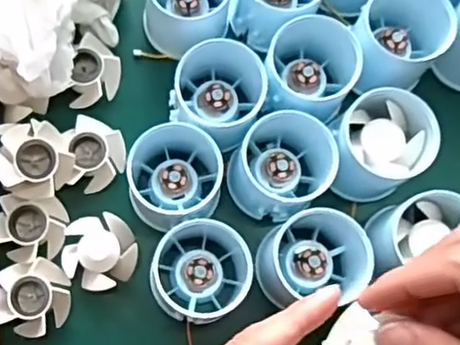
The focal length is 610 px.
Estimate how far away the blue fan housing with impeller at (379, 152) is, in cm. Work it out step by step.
Edge pixels: (379, 87), (379, 200)
Real size ≈ 6.5 cm
Apparent size = 200 − 87 = 113 px
Distance from the camera = focal length × real size ÷ apparent size = 610 × 6.5 ÷ 113 = 35.1 cm
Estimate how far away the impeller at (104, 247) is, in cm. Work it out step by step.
Edge pixels: (103, 212), (103, 291)
Real size ≈ 4.7 cm
Apparent size = 291 − 212 = 79 px
Distance from the camera = focal length × real size ÷ apparent size = 610 × 4.7 ÷ 79 = 36.3 cm
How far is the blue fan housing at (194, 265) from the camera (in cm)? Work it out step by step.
Edge pixels: (201, 218), (201, 324)
Real size ≈ 6.1 cm
Apparent size = 324 − 218 = 106 px
Distance from the camera = focal length × real size ÷ apparent size = 610 × 6.1 ÷ 106 = 35.1 cm
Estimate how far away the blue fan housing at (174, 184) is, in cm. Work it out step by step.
Edge pixels: (166, 122), (166, 231)
Real size ≈ 6.5 cm
Apparent size = 231 − 122 = 109 px
Distance from the camera = focal length × real size ÷ apparent size = 610 × 6.5 ÷ 109 = 36.4 cm
